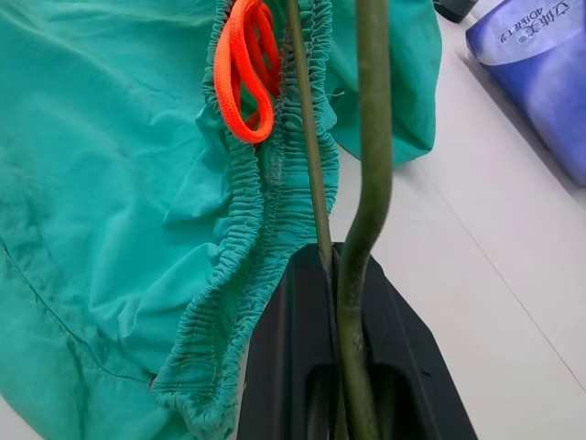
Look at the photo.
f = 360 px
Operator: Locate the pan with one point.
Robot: not in this picture
